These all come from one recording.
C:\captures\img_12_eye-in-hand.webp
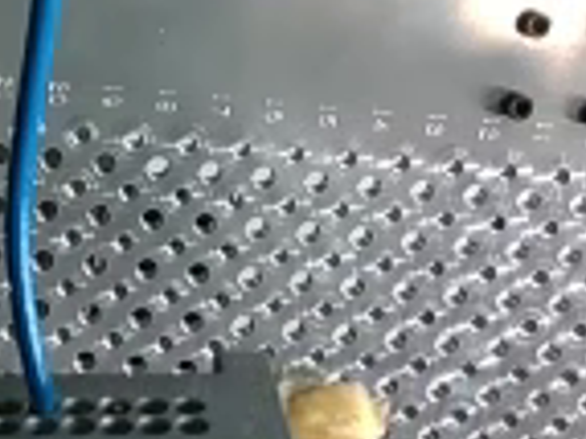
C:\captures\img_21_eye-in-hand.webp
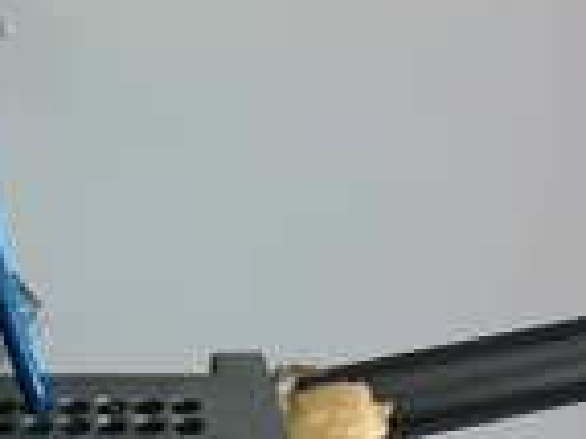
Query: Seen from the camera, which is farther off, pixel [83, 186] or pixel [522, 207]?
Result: pixel [522, 207]
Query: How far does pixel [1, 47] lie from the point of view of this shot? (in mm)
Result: 364
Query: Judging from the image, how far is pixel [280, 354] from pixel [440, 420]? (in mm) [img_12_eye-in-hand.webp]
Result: 71
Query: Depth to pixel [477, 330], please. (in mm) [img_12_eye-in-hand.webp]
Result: 500
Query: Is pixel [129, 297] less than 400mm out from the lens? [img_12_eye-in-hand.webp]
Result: no
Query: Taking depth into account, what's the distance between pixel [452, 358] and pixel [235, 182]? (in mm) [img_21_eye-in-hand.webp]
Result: 105
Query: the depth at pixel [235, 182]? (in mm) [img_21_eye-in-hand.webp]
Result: 403
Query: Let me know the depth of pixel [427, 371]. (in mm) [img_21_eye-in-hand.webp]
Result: 443
